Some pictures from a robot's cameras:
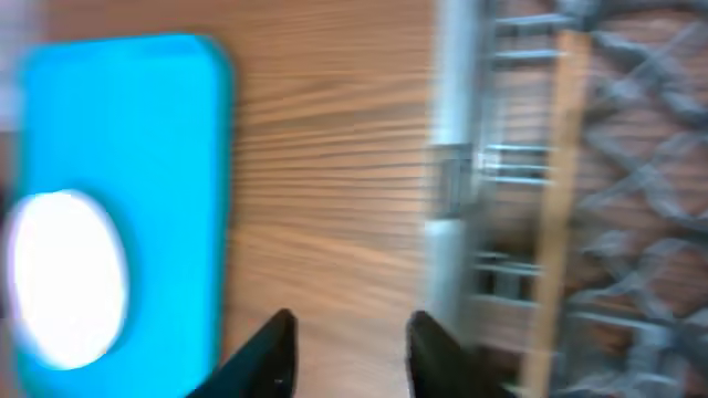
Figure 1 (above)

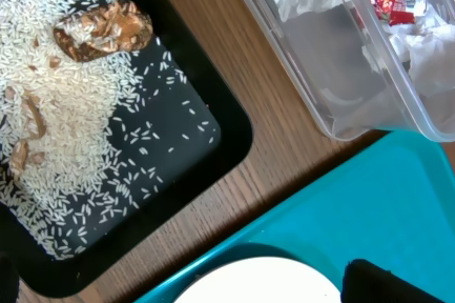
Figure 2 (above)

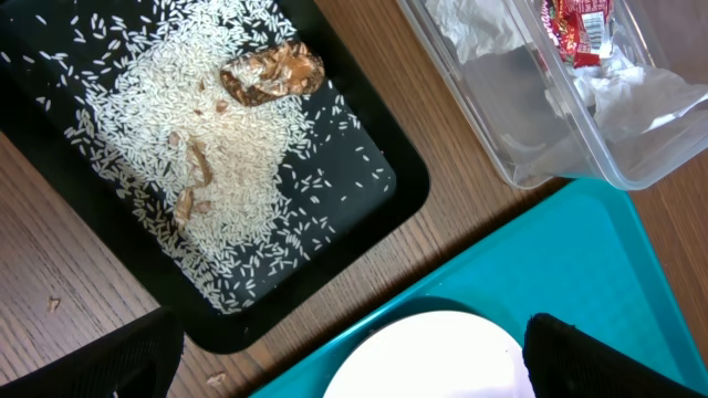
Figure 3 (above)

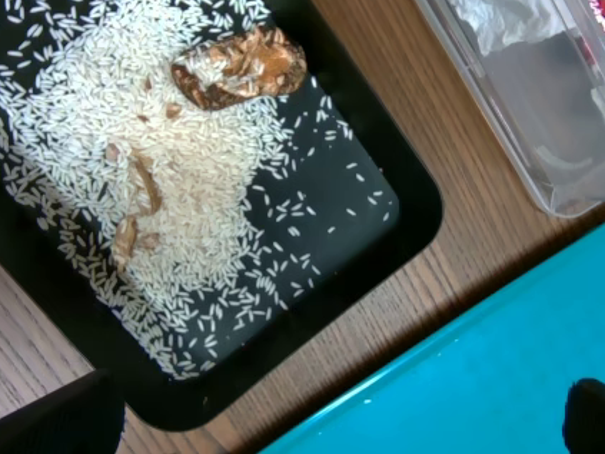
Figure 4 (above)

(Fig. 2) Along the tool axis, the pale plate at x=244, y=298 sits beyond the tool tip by 0.13 metres.
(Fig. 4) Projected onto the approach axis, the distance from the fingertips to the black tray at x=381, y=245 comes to 0.17 metres.
